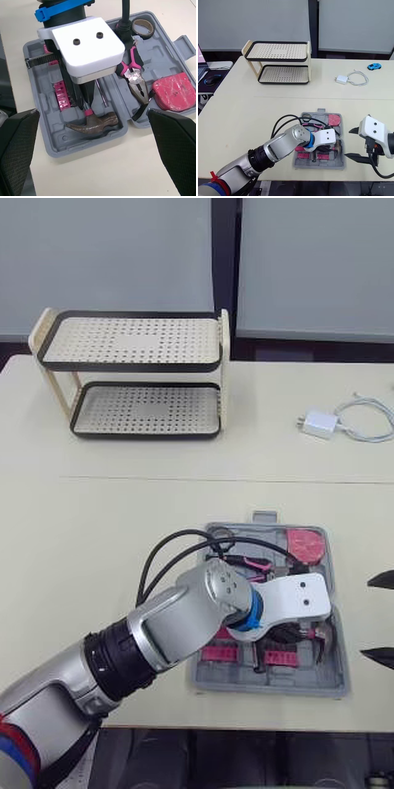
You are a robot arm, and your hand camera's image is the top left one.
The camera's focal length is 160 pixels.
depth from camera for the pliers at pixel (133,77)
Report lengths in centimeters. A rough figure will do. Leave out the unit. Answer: 25
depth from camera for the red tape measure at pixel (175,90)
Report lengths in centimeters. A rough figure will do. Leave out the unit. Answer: 24
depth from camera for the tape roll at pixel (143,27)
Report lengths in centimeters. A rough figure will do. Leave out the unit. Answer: 29
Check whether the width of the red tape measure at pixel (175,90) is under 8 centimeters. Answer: yes
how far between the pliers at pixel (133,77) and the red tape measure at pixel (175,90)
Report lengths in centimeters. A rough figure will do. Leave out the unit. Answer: 6
